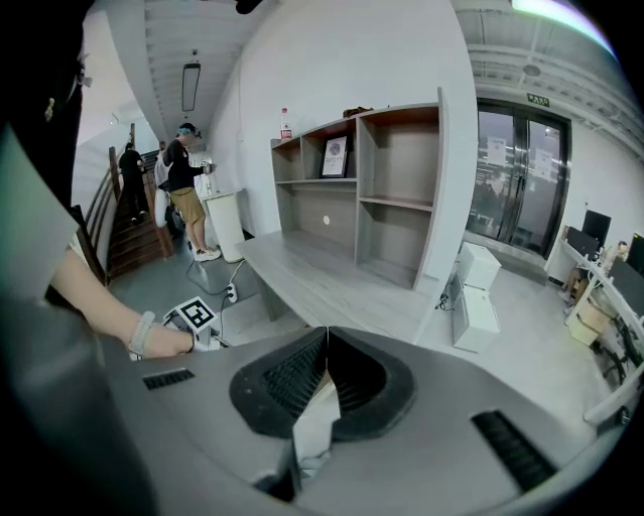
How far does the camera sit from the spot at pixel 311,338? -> 9.2 centimeters.
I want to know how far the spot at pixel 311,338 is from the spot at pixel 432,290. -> 54.6 centimeters.
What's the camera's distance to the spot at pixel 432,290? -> 46.0 centimeters.
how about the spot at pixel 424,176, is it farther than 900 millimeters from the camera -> No.
